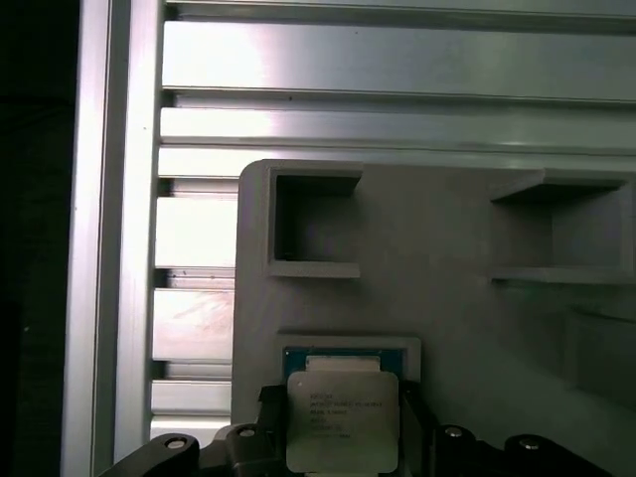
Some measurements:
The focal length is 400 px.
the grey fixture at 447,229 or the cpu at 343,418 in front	the cpu
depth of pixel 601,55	18 centimeters
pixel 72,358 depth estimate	17 centimeters
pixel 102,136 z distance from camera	17 centimeters
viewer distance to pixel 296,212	17 centimeters
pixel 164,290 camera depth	17 centimeters
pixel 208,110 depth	18 centimeters
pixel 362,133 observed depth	18 centimeters
